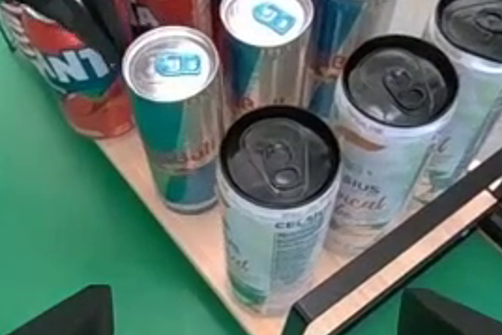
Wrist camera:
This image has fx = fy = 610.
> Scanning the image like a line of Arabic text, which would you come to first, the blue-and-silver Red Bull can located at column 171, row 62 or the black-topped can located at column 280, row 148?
The black-topped can.
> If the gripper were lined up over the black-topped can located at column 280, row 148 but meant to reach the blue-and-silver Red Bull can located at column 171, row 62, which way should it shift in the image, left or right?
Left.
